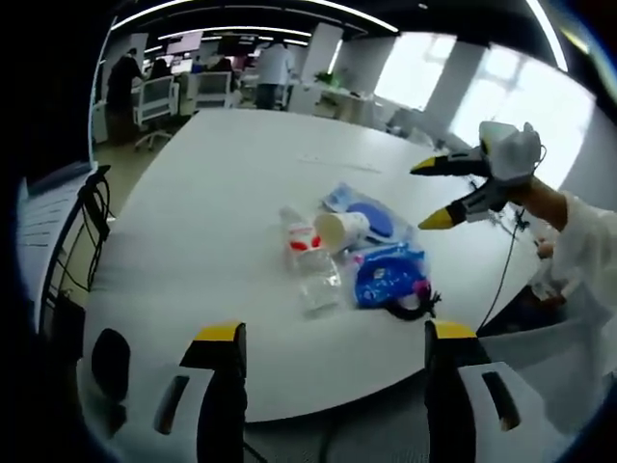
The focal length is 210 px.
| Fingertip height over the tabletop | 0.141 m. |
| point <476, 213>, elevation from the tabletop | 0.189 m. |
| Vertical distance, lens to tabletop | 0.262 m. |
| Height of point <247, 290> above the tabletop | 0.000 m. |
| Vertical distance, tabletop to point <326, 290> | 0.027 m. |
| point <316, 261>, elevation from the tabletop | 0.045 m. |
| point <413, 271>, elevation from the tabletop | 0.043 m. |
